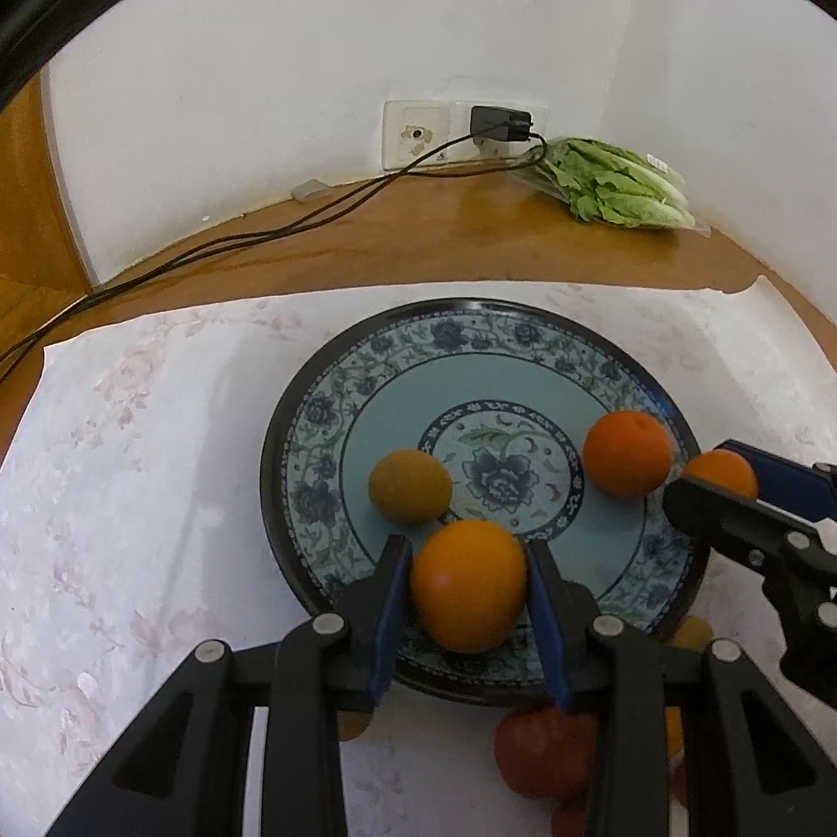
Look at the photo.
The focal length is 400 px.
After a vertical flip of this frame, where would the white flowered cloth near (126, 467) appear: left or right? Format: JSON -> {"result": "left"}
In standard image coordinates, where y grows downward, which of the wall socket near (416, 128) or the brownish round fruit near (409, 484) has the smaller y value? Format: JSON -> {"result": "the wall socket"}
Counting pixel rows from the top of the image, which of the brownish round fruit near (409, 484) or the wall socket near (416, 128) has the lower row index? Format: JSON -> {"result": "the wall socket"}
